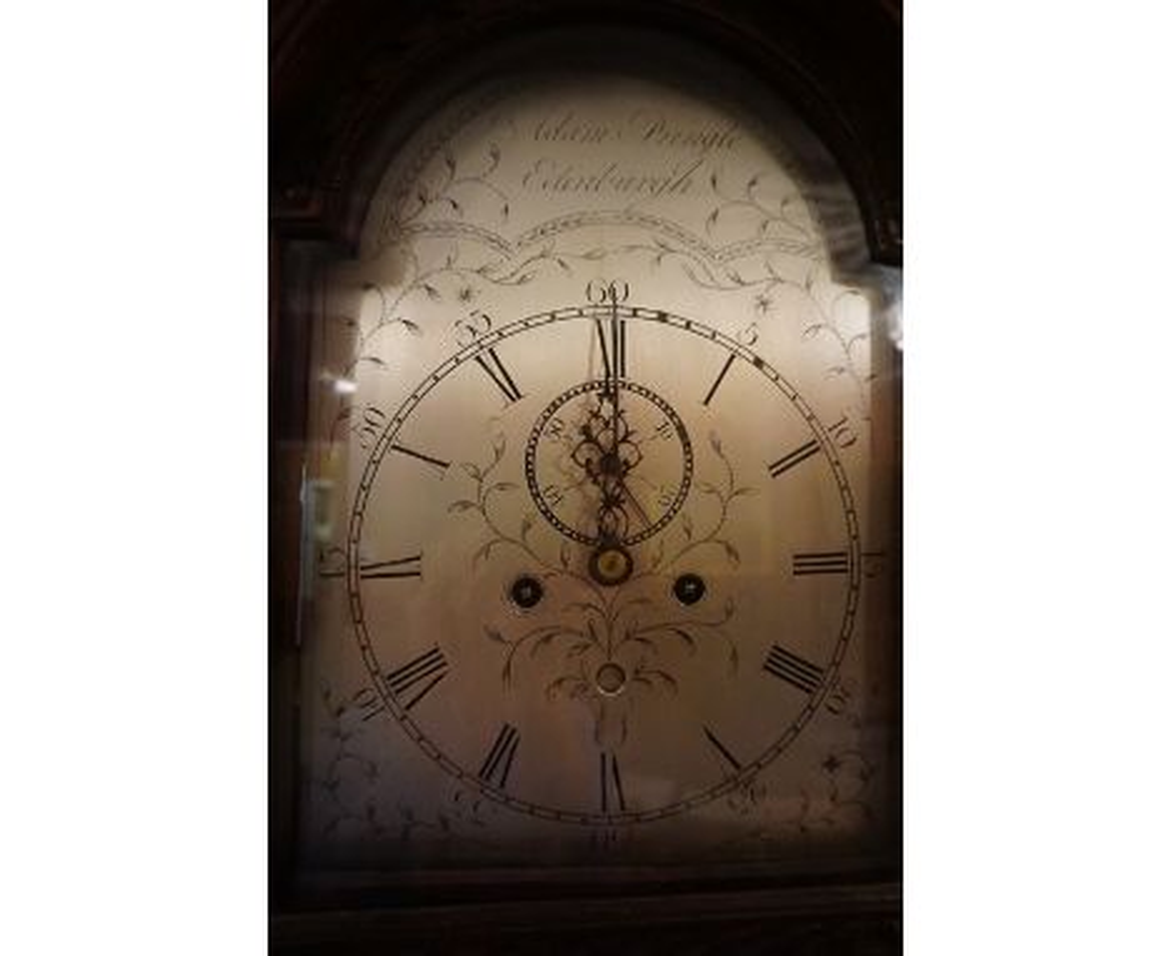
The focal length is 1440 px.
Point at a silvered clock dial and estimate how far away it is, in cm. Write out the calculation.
Position in the image: (596, 494)
Opposite edges: (589, 854), (611, 73)
Apparent size = √((611 − 589)² + (854 − 73)²) = 781 px
Real size ≈ 43.0 cm
Distance from the camera = focal length × real size ÷ apparent size = 1440 × 43.0 ÷ 781 = 79.3 cm
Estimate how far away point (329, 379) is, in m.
0.771
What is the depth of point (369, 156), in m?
0.771
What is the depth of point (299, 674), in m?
0.764
